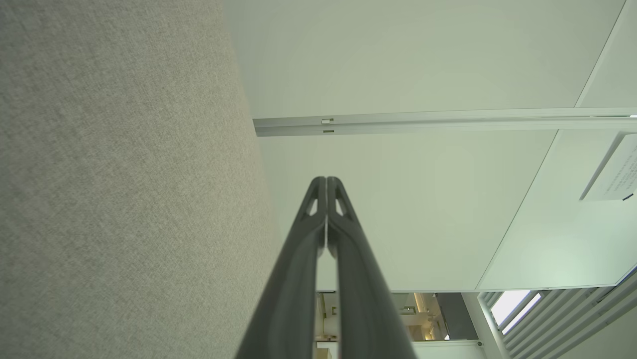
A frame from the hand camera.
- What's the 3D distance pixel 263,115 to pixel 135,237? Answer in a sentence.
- It's about 626 millimetres.
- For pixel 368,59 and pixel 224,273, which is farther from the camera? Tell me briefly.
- Farther: pixel 368,59
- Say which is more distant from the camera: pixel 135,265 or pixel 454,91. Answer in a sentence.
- Pixel 454,91 is further away.
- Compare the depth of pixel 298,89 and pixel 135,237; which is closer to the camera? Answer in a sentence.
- Pretty sure it's pixel 135,237.
